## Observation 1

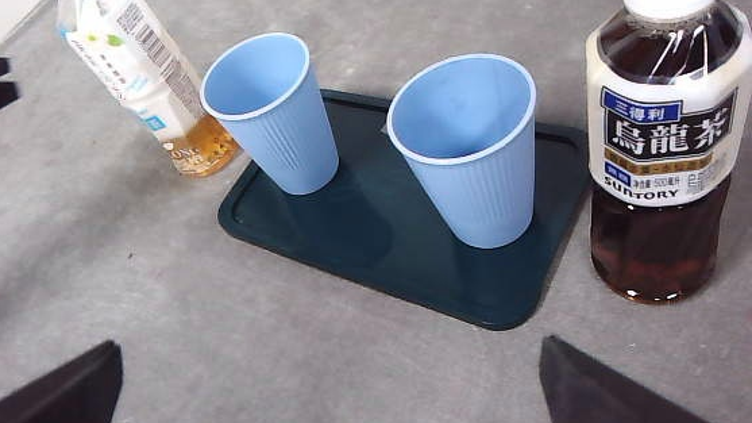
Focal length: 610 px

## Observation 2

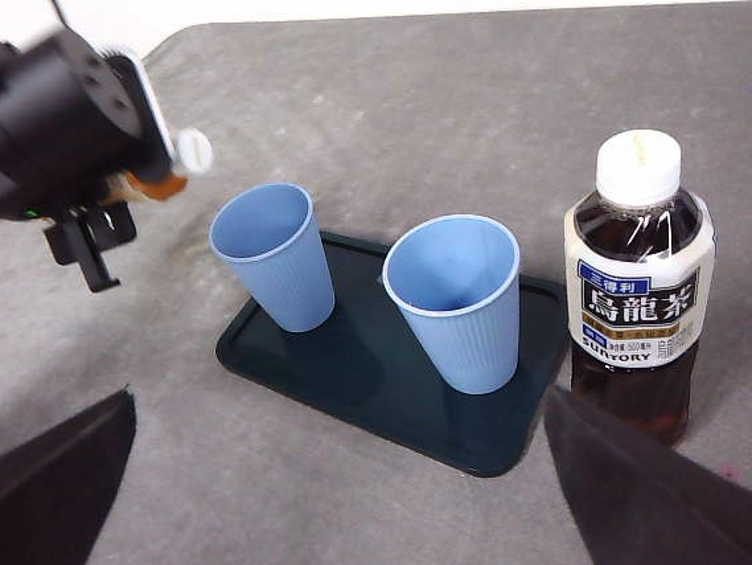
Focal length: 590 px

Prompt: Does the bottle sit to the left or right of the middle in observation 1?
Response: right

